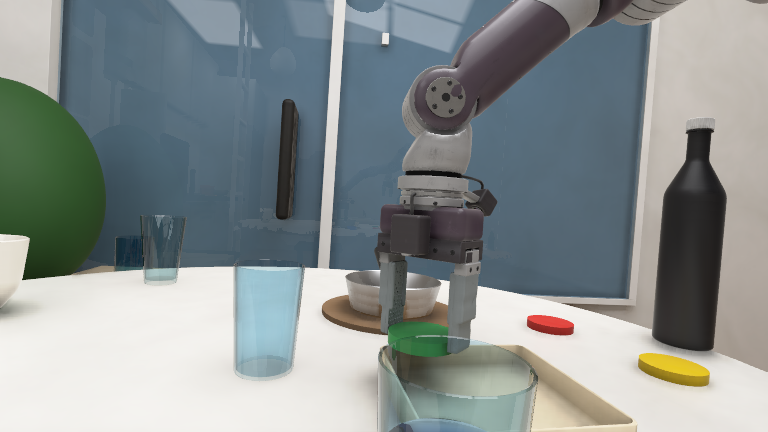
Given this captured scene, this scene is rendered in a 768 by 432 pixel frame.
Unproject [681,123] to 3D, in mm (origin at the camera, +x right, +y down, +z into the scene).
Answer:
(1508, -469, 2030)

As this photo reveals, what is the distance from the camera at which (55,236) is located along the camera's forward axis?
117.5 cm

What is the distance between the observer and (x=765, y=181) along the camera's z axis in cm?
210.7

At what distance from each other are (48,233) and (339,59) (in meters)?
1.23

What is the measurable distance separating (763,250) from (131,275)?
284.3cm

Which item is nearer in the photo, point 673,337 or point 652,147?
point 673,337

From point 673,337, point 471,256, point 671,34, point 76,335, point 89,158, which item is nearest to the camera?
point 471,256

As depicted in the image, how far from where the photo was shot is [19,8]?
153.8 centimetres

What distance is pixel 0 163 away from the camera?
42.25 inches

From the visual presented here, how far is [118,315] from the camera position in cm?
56.5

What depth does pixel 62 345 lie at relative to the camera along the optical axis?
44.7cm

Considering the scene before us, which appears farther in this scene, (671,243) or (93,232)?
(93,232)

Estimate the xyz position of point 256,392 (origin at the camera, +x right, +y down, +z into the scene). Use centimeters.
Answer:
(-11.8, 16.3, 36.9)

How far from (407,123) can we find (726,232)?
244.0cm

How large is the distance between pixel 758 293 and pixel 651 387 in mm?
2400

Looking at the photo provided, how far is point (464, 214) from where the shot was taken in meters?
0.36

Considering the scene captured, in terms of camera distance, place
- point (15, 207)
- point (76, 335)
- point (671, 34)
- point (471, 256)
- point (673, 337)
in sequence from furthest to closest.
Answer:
point (671, 34)
point (15, 207)
point (673, 337)
point (76, 335)
point (471, 256)

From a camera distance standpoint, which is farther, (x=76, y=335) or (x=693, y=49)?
(x=693, y=49)

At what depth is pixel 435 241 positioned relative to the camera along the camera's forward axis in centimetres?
37.1

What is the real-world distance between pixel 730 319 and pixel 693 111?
3.634ft

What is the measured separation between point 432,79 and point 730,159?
2.45 metres

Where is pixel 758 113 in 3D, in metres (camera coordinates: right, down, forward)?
(1.952, -0.534, 2.087)

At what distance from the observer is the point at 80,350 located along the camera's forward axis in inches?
17.20
